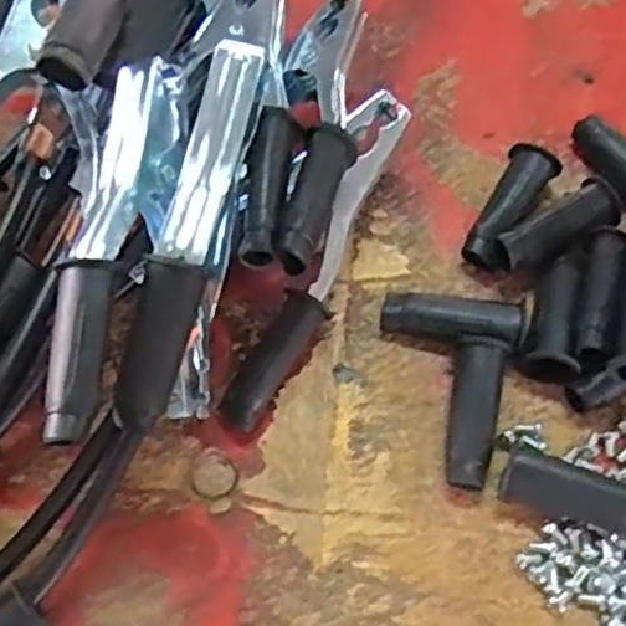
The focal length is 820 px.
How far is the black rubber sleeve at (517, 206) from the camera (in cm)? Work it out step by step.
Edges: (542, 147), (481, 269)
Real size: about 6.3 cm
Size in the image = sqrt((542 - 481)^2 + (269 - 147)^2) = 136 px
Depth = focal length * real size / size in the image = 820 * 6.3 / 136 = 38.0 cm
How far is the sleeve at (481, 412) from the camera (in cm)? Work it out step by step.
Edges: (486, 337), (459, 487)
Real size: about 6.3 cm
Size in the image = sqrt((486 - 459)^2 + (487 - 337)^2) = 152 px
Depth = focal length * real size / size in the image = 820 * 6.3 / 152 = 34.0 cm
